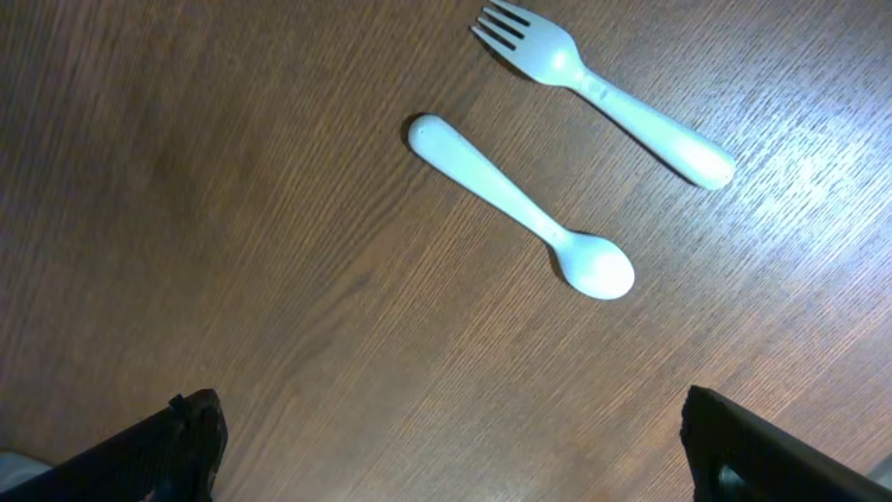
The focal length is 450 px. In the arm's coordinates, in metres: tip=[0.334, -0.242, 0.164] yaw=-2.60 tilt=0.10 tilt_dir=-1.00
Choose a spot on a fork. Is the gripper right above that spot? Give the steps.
Fork: pixel (537, 46)
Spot straight below the gripper: (444, 211)
Gap right in the image: about 0.044 m
Gap up in the image: about 0.085 m
Image right, in the arm's axes = (cos(yaw), sin(yaw)) = (cos(-2.60), sin(-2.60)) = (-0.857, -0.516)
Image up, in the arm's axes = (-sin(yaw), cos(yaw)) = (0.516, -0.857)
Move = gap right * image right + gap up * image up = 0.044 * (-0.857, -0.516) + 0.085 * (0.516, -0.857) = (0.006, -0.096) m
New position = tip + move = (0.334, -0.242) + (0.006, -0.096) = (0.340, -0.338) m
Length of the move = sqrt(0.006^2 + (-0.096)^2) = 0.096 m
Lined up (within 0.02 m)? 0.096 >= 0.02, so no
